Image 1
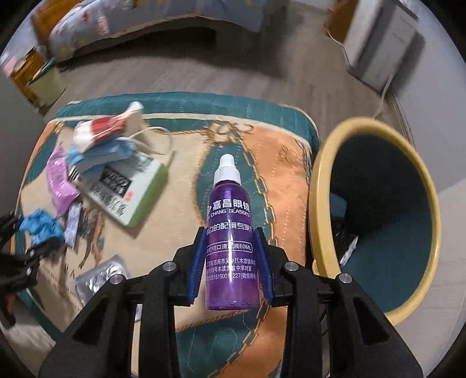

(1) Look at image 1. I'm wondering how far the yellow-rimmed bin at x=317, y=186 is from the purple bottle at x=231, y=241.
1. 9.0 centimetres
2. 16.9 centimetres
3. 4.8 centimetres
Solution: 1
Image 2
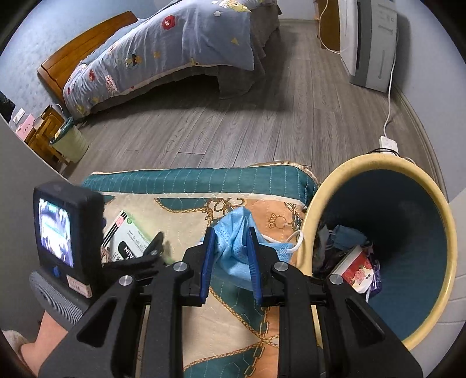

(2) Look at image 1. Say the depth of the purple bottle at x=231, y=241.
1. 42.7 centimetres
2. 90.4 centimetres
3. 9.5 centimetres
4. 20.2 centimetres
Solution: 3
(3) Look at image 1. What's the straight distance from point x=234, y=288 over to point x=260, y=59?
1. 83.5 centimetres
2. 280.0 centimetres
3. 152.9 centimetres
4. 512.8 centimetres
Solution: 1
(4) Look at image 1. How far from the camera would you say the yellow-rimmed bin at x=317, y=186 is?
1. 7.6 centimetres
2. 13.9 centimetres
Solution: 2
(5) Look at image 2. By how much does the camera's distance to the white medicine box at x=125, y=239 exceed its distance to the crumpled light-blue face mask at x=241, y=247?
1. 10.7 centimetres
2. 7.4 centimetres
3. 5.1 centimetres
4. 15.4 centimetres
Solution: 1
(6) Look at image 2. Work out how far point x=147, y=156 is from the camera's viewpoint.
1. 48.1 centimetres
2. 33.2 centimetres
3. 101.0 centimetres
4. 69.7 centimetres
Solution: 4
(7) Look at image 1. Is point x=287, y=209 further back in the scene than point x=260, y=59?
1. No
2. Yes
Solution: 1
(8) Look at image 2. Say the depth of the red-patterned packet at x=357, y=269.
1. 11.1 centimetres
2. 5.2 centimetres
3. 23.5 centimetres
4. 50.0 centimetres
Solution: 3
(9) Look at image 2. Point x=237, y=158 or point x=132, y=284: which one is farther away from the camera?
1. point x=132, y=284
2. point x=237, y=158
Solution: 2
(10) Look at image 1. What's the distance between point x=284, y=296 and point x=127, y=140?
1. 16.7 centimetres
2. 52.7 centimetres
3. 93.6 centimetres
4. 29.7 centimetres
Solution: 1
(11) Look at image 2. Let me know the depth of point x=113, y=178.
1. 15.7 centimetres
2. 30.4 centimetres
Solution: 2
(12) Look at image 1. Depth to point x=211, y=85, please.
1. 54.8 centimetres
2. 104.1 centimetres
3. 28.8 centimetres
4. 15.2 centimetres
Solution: 1
